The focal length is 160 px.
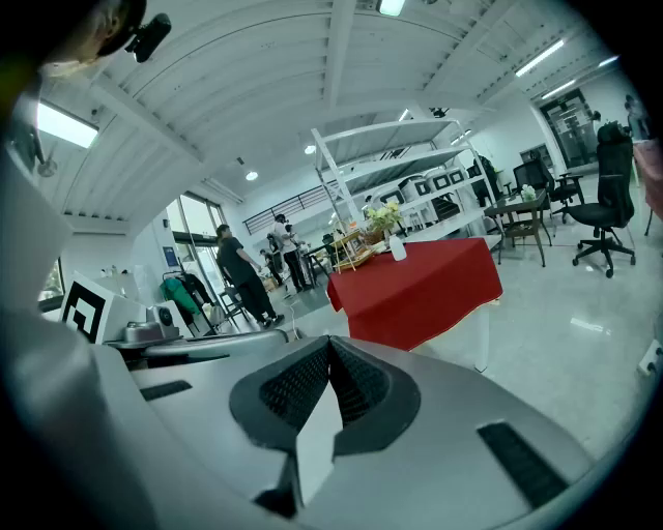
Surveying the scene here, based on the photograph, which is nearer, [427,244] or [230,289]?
[427,244]

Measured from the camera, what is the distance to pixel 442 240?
69.8cm

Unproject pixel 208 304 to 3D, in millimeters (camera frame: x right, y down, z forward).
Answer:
(-2871, 1004, 3012)

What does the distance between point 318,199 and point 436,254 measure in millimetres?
6275

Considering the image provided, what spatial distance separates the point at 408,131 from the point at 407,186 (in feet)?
2.60

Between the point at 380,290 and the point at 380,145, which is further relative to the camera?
the point at 380,145

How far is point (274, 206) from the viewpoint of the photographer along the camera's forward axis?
19.832ft

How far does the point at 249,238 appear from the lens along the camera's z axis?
6.05 m

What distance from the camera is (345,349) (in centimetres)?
9.2

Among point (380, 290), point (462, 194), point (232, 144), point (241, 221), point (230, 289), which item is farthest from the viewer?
point (241, 221)

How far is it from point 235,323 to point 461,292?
12.995 feet

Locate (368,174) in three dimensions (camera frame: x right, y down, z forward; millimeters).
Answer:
(325, -798, 1305)

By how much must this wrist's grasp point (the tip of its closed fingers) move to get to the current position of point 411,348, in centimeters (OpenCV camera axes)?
(27.2, 23.7, 34.6)

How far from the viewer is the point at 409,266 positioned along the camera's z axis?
24.03 inches

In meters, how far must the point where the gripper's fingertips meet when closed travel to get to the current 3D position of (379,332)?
0.41

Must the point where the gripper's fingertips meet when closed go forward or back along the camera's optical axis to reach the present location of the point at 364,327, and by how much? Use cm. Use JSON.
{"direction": "forward", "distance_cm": 33.9}

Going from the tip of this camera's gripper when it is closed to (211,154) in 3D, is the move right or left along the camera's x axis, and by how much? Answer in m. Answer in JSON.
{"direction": "left", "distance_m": 1.540}

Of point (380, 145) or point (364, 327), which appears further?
point (380, 145)

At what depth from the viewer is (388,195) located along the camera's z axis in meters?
1.39

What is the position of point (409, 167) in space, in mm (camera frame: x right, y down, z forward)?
(870, -1069, 1510)

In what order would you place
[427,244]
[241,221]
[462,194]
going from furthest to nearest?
[241,221], [462,194], [427,244]

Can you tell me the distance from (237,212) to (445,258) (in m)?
7.34

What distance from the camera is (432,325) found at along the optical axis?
45.7cm

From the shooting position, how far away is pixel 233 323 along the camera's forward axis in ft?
10.62

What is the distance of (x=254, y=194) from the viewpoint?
599.1cm

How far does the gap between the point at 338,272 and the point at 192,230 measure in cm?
502.1

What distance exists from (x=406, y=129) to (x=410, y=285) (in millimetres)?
1915
